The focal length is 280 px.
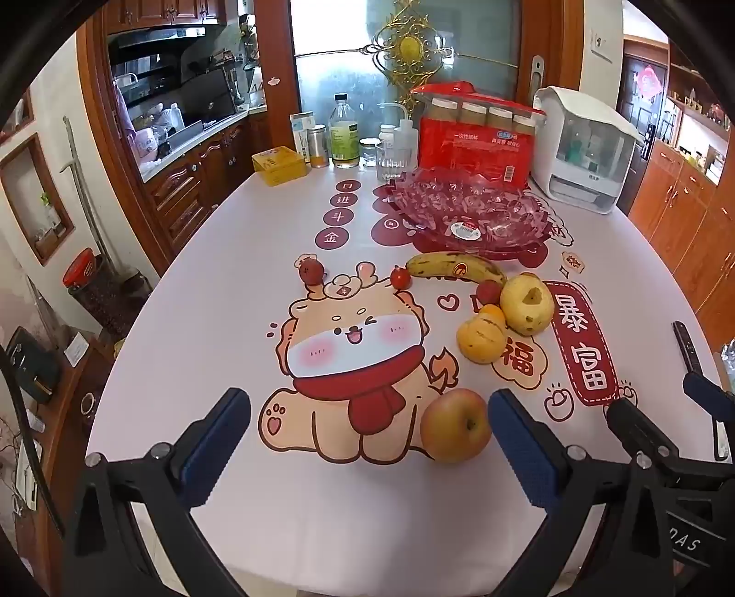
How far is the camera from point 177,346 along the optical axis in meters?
0.323

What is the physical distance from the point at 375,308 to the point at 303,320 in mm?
90

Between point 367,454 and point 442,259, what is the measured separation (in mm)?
259

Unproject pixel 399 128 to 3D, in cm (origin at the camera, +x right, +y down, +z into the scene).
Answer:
(8.3, -44.7, 58.2)

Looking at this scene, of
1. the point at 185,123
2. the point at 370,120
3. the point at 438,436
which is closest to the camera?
the point at 438,436

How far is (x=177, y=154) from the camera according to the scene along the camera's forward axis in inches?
42.15

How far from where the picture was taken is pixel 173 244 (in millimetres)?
1179

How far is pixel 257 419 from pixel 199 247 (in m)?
0.372

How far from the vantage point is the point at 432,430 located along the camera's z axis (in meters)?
0.209

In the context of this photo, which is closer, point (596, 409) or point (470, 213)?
point (596, 409)

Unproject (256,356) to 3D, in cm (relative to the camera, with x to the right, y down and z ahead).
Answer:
(-12.9, 5.3, 31.3)

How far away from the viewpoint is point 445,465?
229 millimetres

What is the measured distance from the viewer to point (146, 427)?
0.809 ft

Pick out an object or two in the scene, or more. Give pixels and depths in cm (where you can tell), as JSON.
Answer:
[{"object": "banana", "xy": [455, 269], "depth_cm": 36.6}, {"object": "apple", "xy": [456, 423], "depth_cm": 20.3}, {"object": "empty glass bowl", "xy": [464, 211]}, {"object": "pear", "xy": [527, 303], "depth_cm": 29.1}]

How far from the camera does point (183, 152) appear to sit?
3.666 ft

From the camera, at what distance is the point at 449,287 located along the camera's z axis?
1.222ft

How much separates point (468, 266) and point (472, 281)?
0.030 meters

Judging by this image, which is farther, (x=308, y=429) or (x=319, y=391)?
(x=319, y=391)
